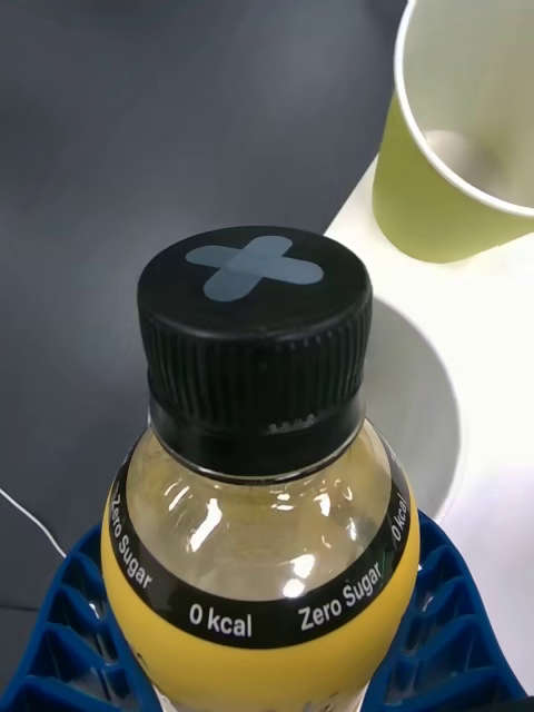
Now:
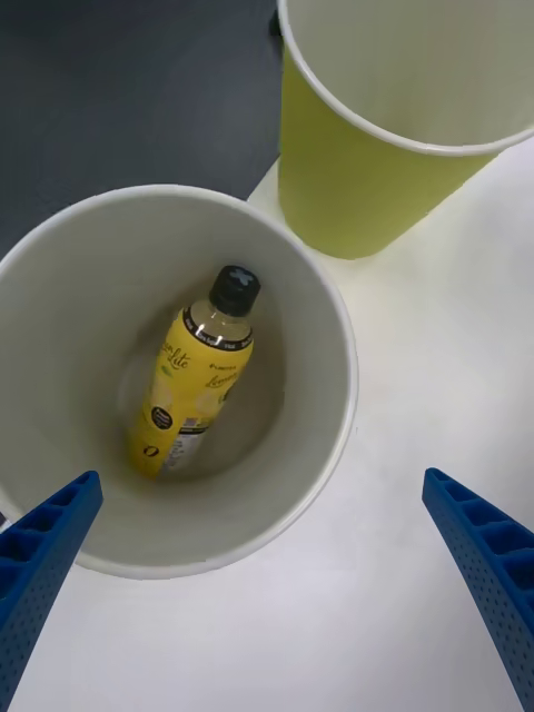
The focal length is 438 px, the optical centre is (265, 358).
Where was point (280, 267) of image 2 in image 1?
[388, 327]
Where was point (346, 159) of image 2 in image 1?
[450, 211]
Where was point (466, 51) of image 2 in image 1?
out of view
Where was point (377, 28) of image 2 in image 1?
[484, 42]
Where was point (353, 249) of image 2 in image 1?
[444, 258]
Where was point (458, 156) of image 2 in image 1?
out of view
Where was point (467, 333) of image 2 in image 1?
out of view
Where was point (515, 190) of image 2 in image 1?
out of view
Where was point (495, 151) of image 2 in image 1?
out of view
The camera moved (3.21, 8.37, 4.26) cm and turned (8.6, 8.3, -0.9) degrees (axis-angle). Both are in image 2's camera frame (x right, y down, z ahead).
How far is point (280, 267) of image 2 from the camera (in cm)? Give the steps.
In image 1: (388, 327)
Lens distortion: small
Corrected for the turn = (388, 327) rotated by (-8.6, -8.3, 0.9) degrees = (322, 394)
Disparity in y = 394 − 267 = 127 px
Pixels from centre = 394 − 358 = 36 px
Depth = (focal length × move down − pixels from centre × move ahead) ÷ disparity = (438 × 8.37 − 36 × 4.26) ÷ 127 = (3666.06 − 153.36) ÷ 127 = 3512.7 ÷ 127 = 27.7 cm
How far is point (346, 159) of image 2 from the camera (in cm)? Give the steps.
In image 1: (450, 211)
Lens distortion: small
Corrected for the turn = (450, 211) rotated by (-8.6, -8.3, 0.9) degrees = (375, 289)
Disparity in y = 289 − 159 = 130 px
Pixels from centre = 289 − 358 = -69 px
Depth = (focal length × move down − pixels from centre × move ahead) ÷ disparity = (438 × 8.37 − (-69) × 4.26) ÷ 130 = (3666.06 − (-293.94)) ÷ 130 = 3960 ÷ 130 = 30.5 cm
